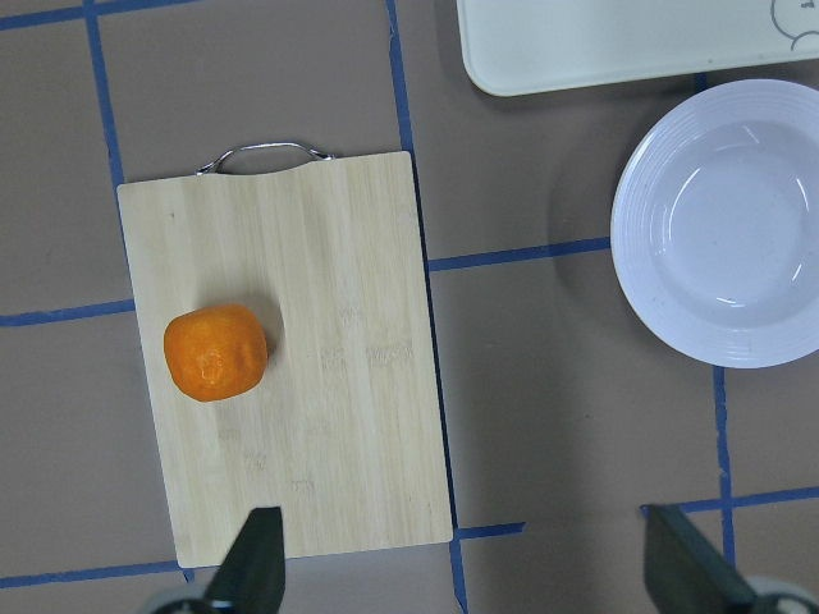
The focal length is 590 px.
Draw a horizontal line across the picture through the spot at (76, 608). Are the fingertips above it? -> yes
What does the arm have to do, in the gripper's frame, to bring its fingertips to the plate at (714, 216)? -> right by 0.234 metres / up by 0.098 metres / forward by 0.333 metres
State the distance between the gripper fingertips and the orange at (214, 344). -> ~0.316 metres
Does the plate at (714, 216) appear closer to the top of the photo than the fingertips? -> yes
